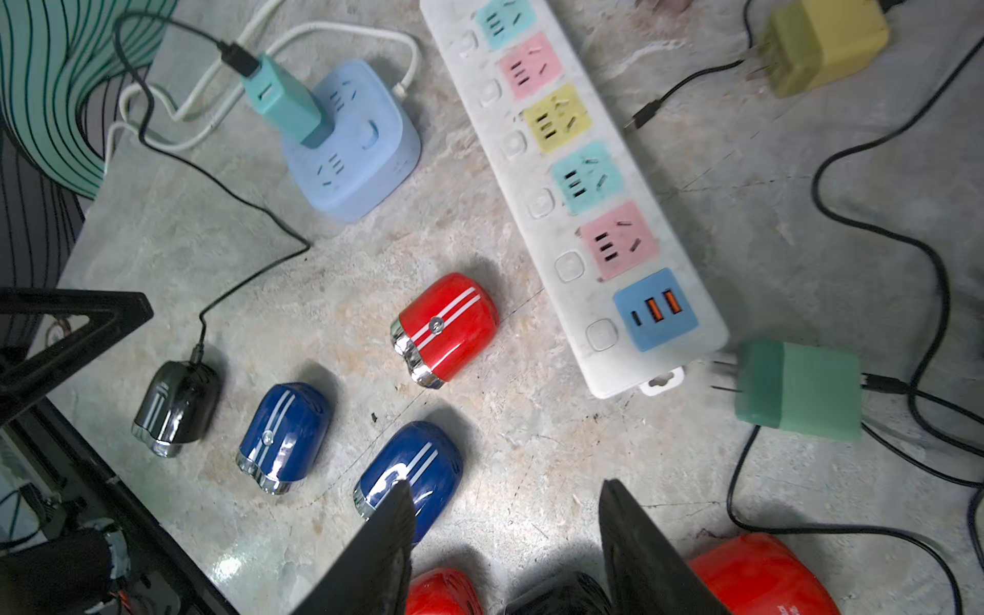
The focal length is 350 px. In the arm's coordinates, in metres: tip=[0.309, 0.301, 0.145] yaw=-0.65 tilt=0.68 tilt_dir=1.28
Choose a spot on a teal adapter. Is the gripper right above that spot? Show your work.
Teal adapter: pixel (281, 102)
Spot straight below the gripper: (558, 423)
Error right in the picture ≈ -0.169 m
Error up in the picture ≈ 0.194 m
Picture right, in the arm's axes = (cos(yaw), sin(yaw)) = (cos(-0.65), sin(-0.65)) = (0.796, -0.605)
Picture up, in the arm's axes = (-sin(yaw), cos(yaw)) = (0.605, 0.796)
Move = error right × picture right + error up × picture up = -0.169 × (0.796, -0.605) + 0.194 × (0.605, 0.796) = (-0.017, 0.257) m
New position = tip + move = (0.309, 0.301) + (-0.017, 0.257) = (0.292, 0.558) m
Length of the move = √((-0.017)² + 0.257²) = 0.258 m
Lined up (within 0.02 m)? 0.258 ≥ 0.02, so no
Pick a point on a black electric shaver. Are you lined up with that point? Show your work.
Black electric shaver: pixel (175, 407)
Spot straight below the gripper: (558, 423)
Error right in the picture ≈ -0.312 m
Error up in the picture ≈ 0.001 m
Picture right, in the arm's axes = (cos(yaw), sin(yaw)) = (cos(-0.65), sin(-0.65)) = (0.796, -0.605)
Picture up, in the arm's axes = (-sin(yaw), cos(yaw)) = (0.605, 0.796)
Move = error right × picture right + error up × picture up = -0.312 × (0.796, -0.605) + 0.001 × (0.605, 0.796) = (-0.248, 0.190) m
New position = tip + move = (0.309, 0.301) + (-0.248, 0.190) = (0.061, 0.491) m
Length of the move = √((-0.248)² + 0.190²) = 0.312 m
Lined up (within 0.02 m)? 0.312 ≥ 0.02, so no
